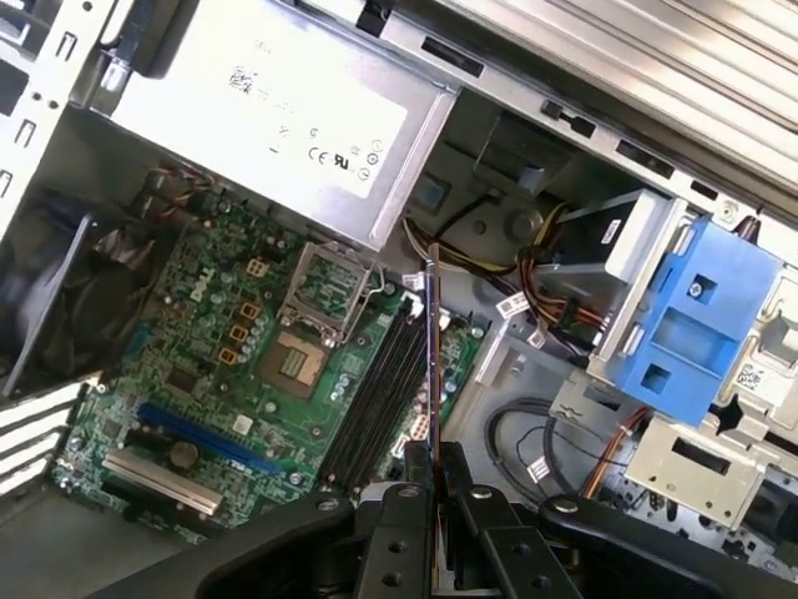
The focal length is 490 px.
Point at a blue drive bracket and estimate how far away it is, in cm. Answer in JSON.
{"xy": [707, 292], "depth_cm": 21.3}
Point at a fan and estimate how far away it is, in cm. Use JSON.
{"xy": [81, 265], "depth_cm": 22.2}
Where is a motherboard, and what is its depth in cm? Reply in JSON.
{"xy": [267, 383], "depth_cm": 36.0}
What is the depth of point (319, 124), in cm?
21.2
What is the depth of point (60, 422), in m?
0.348
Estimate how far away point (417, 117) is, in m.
0.213
